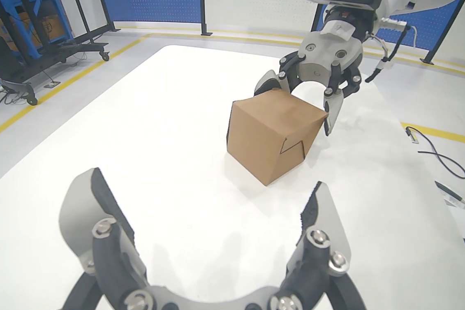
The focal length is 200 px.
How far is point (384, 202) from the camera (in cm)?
24.4
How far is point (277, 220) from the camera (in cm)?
22.2
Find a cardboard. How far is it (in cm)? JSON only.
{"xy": [273, 128], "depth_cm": 20.8}
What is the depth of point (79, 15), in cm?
237.6
